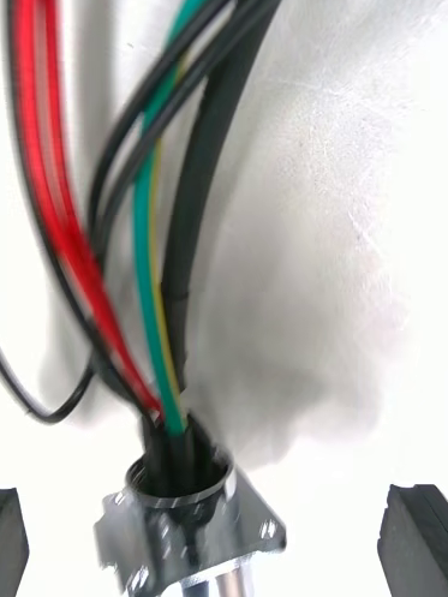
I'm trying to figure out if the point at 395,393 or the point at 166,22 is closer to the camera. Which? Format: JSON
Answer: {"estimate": "point at 166,22"}
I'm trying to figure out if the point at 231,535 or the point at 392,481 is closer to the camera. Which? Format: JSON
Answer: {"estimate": "point at 231,535"}
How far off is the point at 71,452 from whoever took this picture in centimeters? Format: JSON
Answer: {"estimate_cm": 10.6}
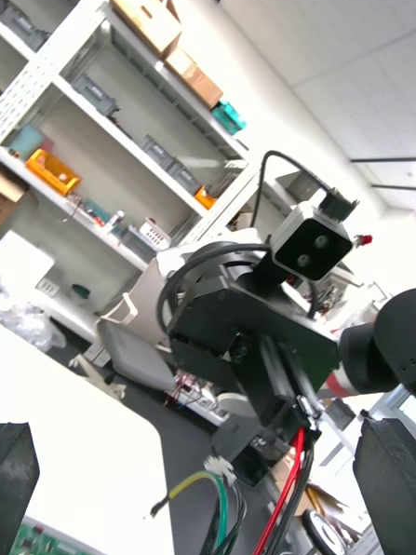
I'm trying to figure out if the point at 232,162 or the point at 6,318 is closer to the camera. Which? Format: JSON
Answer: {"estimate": "point at 6,318"}
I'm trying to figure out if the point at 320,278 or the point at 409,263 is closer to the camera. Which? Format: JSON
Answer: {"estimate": "point at 320,278"}
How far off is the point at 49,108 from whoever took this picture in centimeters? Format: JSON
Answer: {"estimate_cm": 259.1}
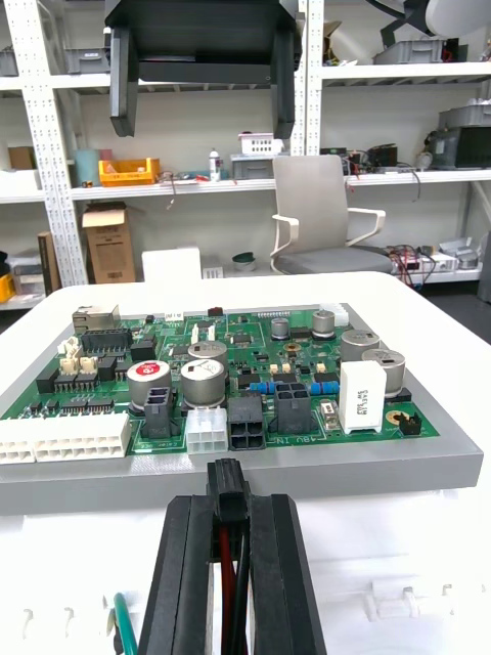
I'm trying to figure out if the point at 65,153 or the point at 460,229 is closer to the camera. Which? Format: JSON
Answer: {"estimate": "point at 65,153"}
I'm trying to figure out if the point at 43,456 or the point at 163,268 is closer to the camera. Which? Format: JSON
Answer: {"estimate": "point at 43,456"}
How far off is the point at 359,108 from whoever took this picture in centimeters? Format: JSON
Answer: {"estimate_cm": 275.3}
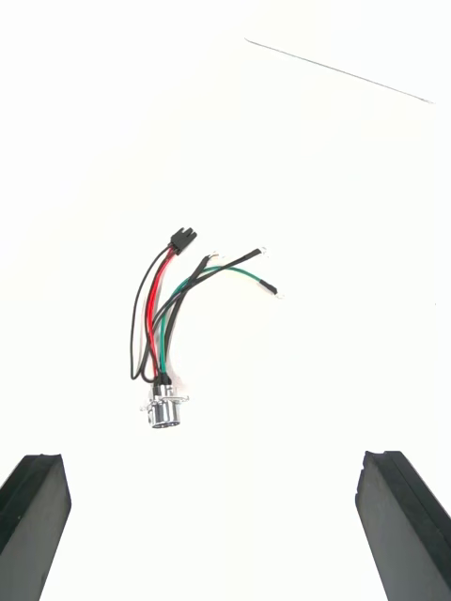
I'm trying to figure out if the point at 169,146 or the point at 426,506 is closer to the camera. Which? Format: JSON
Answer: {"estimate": "point at 426,506"}
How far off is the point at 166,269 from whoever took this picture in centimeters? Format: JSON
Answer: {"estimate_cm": 33.2}
